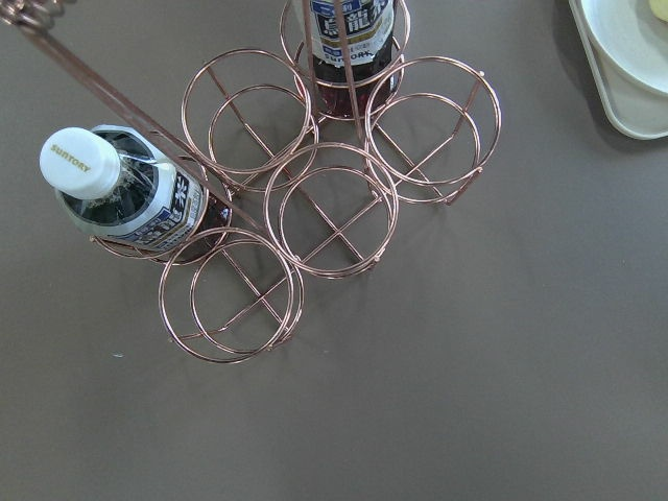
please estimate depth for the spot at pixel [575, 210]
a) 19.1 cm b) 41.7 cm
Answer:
b
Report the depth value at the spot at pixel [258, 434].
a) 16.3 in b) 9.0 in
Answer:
a
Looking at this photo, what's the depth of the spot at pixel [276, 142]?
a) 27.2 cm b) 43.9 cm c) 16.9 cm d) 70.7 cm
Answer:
b
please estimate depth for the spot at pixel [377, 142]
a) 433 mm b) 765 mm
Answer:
a
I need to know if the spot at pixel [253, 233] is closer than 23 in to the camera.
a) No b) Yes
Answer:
b
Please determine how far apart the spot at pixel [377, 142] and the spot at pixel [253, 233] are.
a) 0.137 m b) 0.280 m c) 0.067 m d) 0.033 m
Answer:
a
